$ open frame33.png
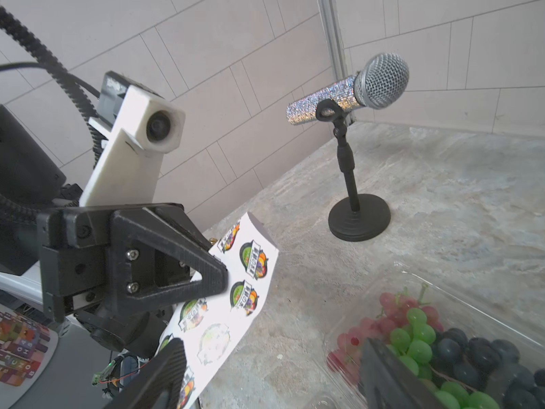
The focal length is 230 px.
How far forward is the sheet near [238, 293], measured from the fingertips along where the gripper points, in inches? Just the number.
1.6
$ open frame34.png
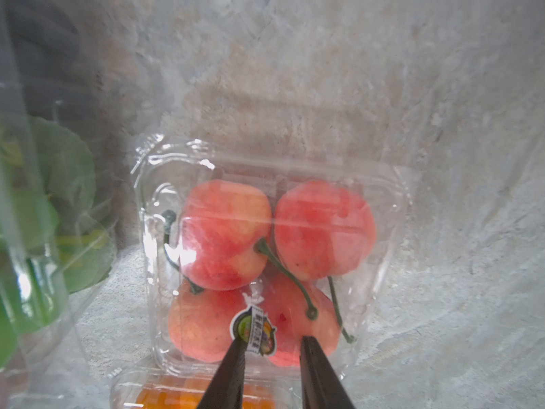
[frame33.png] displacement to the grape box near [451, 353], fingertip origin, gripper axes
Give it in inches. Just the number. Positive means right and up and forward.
(6.4, -4.2, 2.9)
